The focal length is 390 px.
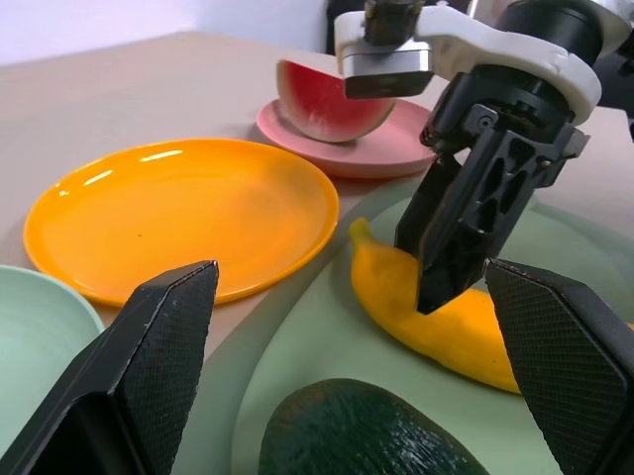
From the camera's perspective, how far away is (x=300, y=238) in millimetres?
256

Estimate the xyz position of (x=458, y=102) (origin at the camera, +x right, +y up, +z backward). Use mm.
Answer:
(60, 58, -165)

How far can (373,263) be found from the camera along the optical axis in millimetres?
198

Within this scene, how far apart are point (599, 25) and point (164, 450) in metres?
0.214

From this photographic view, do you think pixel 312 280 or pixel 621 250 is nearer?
pixel 312 280

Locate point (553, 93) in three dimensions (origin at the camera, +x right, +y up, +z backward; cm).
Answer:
(9.6, 5.9, -15.6)

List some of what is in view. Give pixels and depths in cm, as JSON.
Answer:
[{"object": "yellow plate", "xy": [178, 213], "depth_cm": 28.4}]

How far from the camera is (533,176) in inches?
5.78

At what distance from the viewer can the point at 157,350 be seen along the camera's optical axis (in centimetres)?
6.7

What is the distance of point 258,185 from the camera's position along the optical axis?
1.049ft

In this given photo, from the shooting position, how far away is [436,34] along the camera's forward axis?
160 millimetres

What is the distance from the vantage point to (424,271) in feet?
0.526

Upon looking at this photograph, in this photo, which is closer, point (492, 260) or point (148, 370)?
point (148, 370)

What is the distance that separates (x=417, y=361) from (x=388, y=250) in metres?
0.057

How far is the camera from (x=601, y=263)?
0.257 m

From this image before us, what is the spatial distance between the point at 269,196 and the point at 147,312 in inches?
9.57

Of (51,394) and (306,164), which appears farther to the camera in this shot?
(306,164)

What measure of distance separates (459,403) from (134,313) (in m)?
0.147
